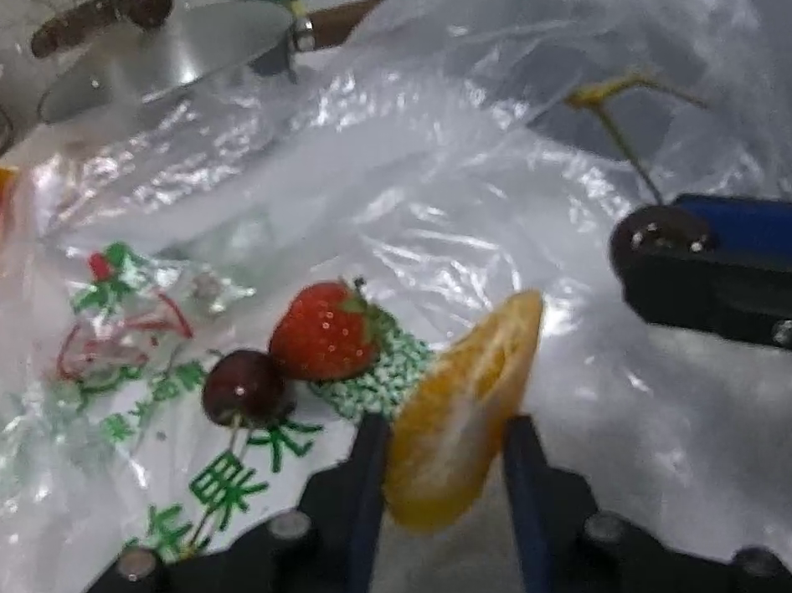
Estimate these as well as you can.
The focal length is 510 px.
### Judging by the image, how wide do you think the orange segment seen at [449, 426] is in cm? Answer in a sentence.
The width of the orange segment seen at [449, 426] is 2.2 cm.

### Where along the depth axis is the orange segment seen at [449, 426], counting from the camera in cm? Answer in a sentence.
The camera sees the orange segment seen at [449, 426] at a depth of 11.1 cm.

